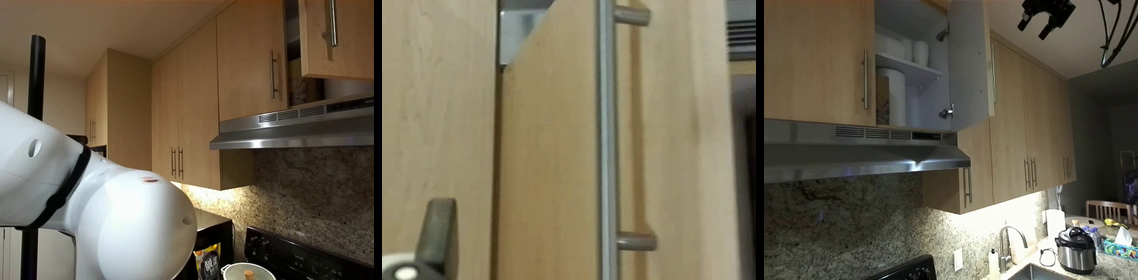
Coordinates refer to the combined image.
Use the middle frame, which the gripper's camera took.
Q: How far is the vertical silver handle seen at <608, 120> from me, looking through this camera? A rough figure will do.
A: Somewhere near 31 cm.
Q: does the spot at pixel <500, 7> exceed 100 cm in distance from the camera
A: Nope
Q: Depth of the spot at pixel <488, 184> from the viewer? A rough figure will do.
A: It's about 62 cm away.
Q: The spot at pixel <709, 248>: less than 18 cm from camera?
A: Nope
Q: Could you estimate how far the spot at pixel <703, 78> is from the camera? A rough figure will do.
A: I'd estimate 28 cm.
